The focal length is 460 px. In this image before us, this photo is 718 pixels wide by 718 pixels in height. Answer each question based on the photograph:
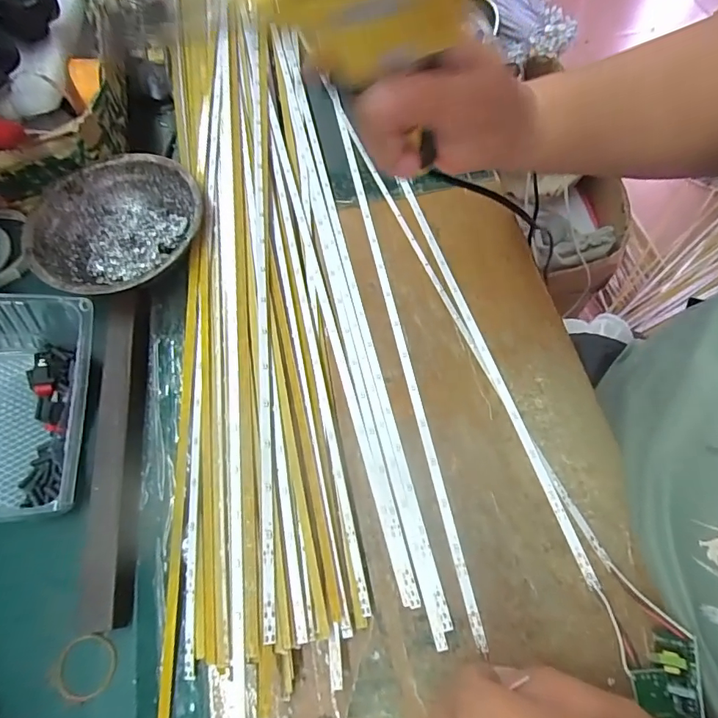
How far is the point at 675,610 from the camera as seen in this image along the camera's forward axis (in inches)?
9.36

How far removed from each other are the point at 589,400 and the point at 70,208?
1.336 ft

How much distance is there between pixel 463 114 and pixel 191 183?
0.213m

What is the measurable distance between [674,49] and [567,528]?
0.308m

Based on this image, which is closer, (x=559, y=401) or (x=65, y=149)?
(x=559, y=401)

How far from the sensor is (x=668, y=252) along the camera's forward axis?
1157mm

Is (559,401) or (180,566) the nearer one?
(180,566)

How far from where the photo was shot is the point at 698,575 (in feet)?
0.766

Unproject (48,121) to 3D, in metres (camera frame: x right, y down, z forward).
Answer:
(-0.229, -0.176, 0.343)

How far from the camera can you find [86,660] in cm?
25.5

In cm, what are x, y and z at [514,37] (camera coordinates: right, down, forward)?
(31.6, -65.5, 94.7)

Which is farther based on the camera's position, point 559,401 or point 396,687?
point 559,401

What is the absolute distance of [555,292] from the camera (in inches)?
33.58

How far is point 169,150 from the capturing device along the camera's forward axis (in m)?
0.422

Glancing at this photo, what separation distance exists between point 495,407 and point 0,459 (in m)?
0.318

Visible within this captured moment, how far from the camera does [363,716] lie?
0.237 meters

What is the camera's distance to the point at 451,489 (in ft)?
0.929

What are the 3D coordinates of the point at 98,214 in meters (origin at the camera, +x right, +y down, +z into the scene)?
(-0.212, -0.118, 0.378)

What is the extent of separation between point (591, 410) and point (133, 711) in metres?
0.314

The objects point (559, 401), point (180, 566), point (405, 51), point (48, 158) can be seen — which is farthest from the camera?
point (48, 158)

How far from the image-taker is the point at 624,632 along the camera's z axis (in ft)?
0.796

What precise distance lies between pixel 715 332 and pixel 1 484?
1.433 ft

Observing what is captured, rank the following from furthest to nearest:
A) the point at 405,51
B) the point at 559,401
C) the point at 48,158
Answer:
1. the point at 48,158
2. the point at 559,401
3. the point at 405,51
